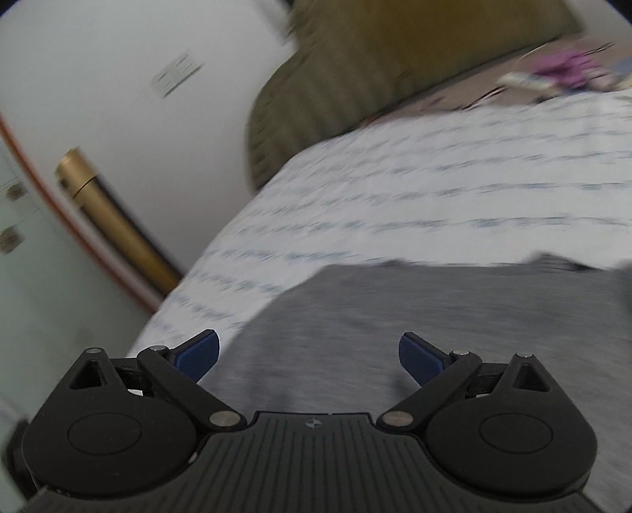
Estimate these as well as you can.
Question: Distance of the white power strip at column 525, row 81 relative to pixel column 417, row 92?
Answer: Somewhere around 45.3 cm.

Question: Distance of pixel column 274, row 339 relative to pixel column 415, row 189?
Answer: Somewhere around 29.6 cm.

Question: Distance of pixel column 421, row 449 relative to pixel column 295, row 368?
Answer: Somewhere around 25.5 cm.

Question: Distance of pixel column 135, row 329 relative to pixel column 397, row 98?
Answer: Somewhere around 148.2 cm.

Question: For pixel column 415, row 189 and the white power strip at column 525, row 81, which is farther from the camera?
Answer: The white power strip at column 525, row 81 is farther.

Question: So how far away from us is pixel column 274, row 339 in this picture?
Answer: It's roughly 33.3 cm from the lens.

Question: In terms of distance to the camera, which is greater: pixel column 135, row 329 or pixel column 421, row 449?
Answer: Looks like pixel column 135, row 329.

